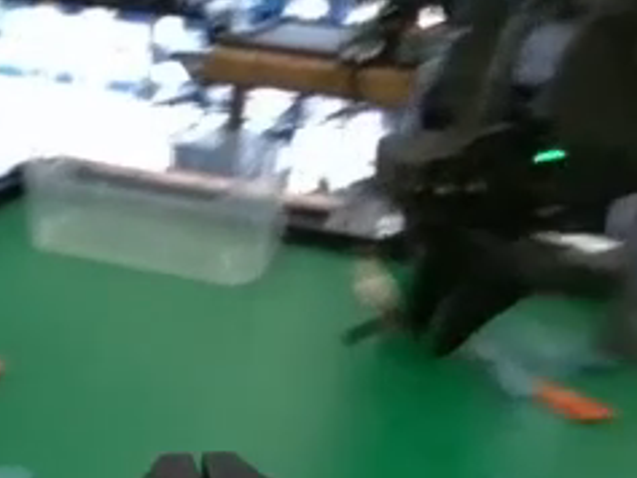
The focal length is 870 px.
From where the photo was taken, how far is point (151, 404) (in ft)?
1.48

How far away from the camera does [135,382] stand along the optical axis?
469 millimetres

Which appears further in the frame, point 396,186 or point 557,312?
point 557,312

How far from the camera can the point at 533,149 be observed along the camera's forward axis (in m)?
0.51

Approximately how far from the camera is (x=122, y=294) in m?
0.59

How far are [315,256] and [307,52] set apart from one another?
1552 mm

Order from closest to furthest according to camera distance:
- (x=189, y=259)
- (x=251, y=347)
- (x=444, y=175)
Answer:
(x=444, y=175) < (x=251, y=347) < (x=189, y=259)

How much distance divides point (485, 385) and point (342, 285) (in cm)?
15.7

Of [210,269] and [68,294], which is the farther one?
[210,269]

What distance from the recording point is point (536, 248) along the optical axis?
490 mm

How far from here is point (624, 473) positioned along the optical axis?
47.3 centimetres

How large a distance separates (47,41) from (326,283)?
3979 mm

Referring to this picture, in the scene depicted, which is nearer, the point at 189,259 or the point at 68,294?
the point at 68,294

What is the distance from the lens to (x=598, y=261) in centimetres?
49.7

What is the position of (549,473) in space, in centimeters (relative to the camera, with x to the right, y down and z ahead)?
(11.2, 11.8, 45.8)

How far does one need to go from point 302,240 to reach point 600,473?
351 millimetres

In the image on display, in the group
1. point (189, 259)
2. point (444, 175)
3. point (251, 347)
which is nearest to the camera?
point (444, 175)

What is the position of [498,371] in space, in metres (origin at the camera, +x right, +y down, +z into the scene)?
(0.107, 0.084, 0.570)

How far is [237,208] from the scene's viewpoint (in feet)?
2.07

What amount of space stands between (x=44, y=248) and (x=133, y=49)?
3.81 meters

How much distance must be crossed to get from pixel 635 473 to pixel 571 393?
8.6 cm

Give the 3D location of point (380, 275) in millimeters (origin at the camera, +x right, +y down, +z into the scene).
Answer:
(45, 30, 712)

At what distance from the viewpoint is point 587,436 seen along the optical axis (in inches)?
19.92
